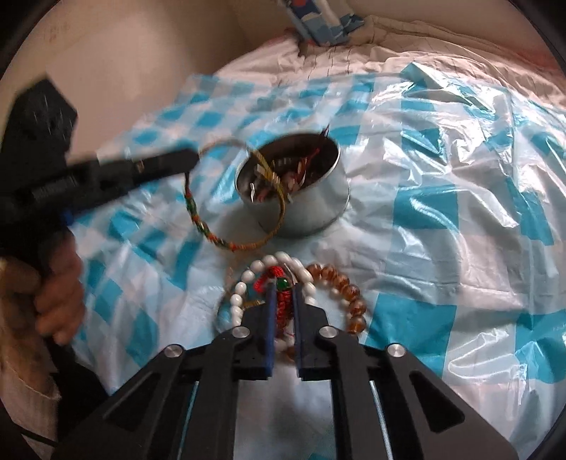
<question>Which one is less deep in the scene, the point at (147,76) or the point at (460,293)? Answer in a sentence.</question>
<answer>That's the point at (460,293).</answer>
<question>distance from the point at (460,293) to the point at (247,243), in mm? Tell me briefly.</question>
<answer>Approximately 182 mm.</answer>
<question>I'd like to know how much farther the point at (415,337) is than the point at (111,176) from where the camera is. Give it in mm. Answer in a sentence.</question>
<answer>It's 25 mm farther away.</answer>
